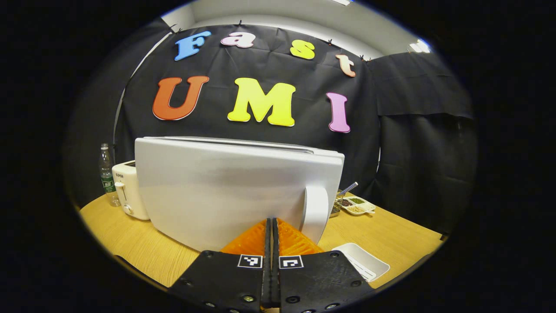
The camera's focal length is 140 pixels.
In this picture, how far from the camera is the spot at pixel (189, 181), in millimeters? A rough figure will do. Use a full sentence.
The spot at pixel (189, 181) sits 135 millimetres from the camera.
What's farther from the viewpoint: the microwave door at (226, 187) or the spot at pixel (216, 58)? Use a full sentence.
Comparing the microwave door at (226, 187) with the spot at pixel (216, 58), the object at greater depth is the spot at pixel (216, 58).
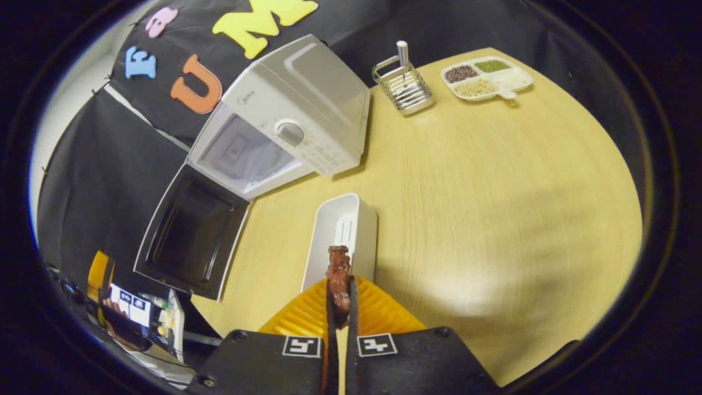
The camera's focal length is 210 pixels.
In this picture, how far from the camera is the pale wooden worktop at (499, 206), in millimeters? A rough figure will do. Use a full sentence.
The pale wooden worktop at (499, 206) sits 181 millimetres from the camera.
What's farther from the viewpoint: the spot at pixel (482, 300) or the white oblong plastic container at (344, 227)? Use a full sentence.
Comparing the spot at pixel (482, 300) with the white oblong plastic container at (344, 227), the object at greater depth is the white oblong plastic container at (344, 227).
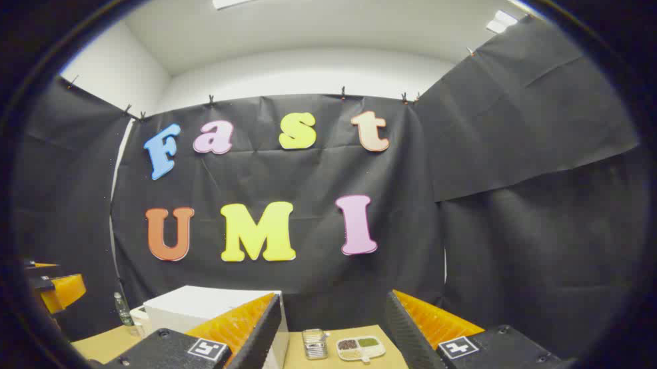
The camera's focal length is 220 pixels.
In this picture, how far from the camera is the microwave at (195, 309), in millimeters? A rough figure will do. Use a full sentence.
The microwave at (195, 309) sits 435 millimetres from the camera.
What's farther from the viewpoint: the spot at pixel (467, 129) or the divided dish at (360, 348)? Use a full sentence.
Comparing the spot at pixel (467, 129) with the divided dish at (360, 348), the object at greater depth is the spot at pixel (467, 129).
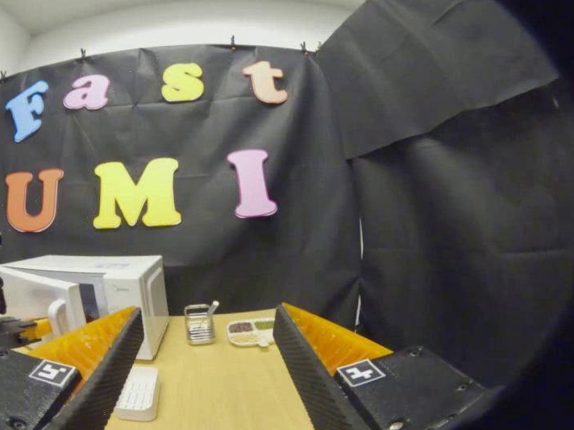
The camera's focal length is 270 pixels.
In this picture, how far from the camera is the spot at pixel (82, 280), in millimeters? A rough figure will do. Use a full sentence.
The spot at pixel (82, 280) sits 413 millimetres from the camera.
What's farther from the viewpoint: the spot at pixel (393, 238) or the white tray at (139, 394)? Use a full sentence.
Comparing the spot at pixel (393, 238) with the white tray at (139, 394), the object at greater depth is the spot at pixel (393, 238).
